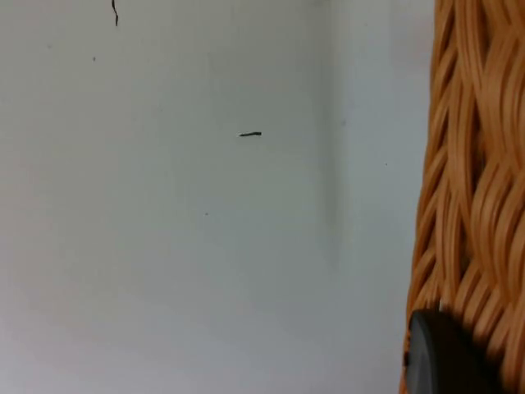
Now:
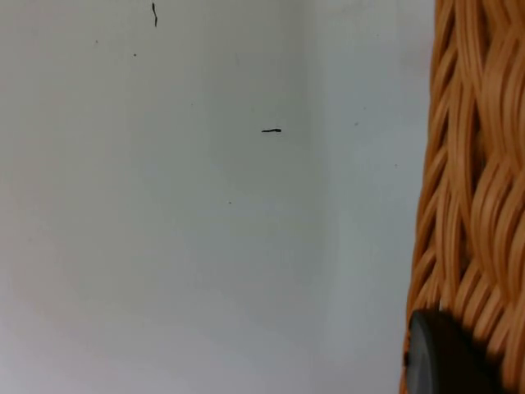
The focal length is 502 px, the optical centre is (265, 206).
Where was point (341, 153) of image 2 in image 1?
[326, 153]
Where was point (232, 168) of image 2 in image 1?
[208, 177]
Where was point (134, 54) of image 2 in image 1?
[94, 60]
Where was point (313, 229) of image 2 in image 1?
[298, 236]
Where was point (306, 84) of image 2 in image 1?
[287, 82]
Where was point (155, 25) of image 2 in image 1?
[116, 26]
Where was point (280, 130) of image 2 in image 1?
[261, 134]
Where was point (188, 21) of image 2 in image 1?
[153, 19]
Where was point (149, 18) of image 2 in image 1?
[110, 19]
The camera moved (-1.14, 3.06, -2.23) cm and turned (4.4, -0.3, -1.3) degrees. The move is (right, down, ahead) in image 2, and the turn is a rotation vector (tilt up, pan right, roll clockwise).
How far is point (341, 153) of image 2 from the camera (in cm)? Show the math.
Same point in image 1: (326, 153)
Lens distortion: small
With the camera's turn undone = (326, 153) rotated by (-4.4, 0.3, 1.3) degrees = (329, 193)
Shift in y = 193 - 153 = 40 px
Pixels from centre = 193 - 206 = -13 px
Depth = (focal length * move down - pixels from centre * move ahead) / shift = (502 * 3.06 - (-13) * (-2.23)) / 40 = (1536.12 - 28.99) / 40 = 1507.13 / 40 = 37.7 cm
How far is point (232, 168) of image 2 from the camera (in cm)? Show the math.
Same point in image 1: (208, 177)
Lens distortion: small
With the camera's turn undone = (208, 177) rotated by (-4.4, 0.3, 1.3) degrees = (211, 214)
Shift in y = 214 - 168 = 46 px
Pixels from centre = 214 - 206 = 8 px
Depth = (focal length * move down - pixels from centre * move ahead) / shift = (502 * 3.06 - 8 * (-2.23)) / 46 = (1536.12 - (-17.84)) / 46 = 1553.96 / 46 = 33.8 cm
